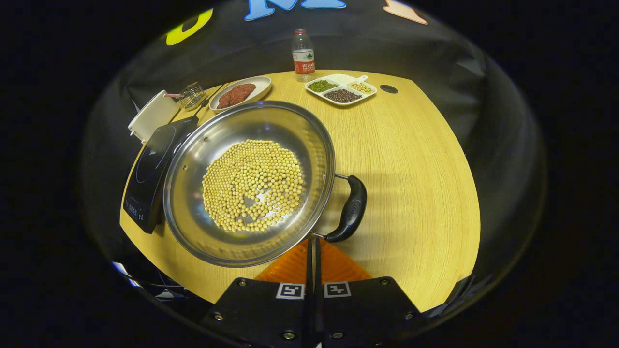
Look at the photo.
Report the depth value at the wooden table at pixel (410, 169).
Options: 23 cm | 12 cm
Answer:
23 cm
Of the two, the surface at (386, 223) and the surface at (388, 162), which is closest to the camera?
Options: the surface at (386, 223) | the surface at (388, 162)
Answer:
the surface at (386, 223)
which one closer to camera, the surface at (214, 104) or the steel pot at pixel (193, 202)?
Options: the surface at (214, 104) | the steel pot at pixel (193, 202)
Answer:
the steel pot at pixel (193, 202)
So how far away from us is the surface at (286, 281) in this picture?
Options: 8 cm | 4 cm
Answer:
8 cm
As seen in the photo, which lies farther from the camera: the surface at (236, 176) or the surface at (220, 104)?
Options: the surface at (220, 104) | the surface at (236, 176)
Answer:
the surface at (220, 104)
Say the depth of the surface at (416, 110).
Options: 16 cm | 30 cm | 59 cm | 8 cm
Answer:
30 cm
